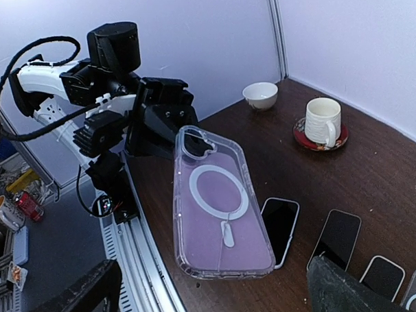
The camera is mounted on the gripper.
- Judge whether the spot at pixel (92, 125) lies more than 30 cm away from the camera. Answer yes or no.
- no
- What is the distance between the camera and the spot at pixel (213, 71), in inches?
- 31 in
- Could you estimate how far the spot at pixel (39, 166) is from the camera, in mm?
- 649 mm
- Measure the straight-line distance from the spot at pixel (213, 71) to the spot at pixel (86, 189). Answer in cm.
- 59 cm
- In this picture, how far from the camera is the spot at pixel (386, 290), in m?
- 0.27 m
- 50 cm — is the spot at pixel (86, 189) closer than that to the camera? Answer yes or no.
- no
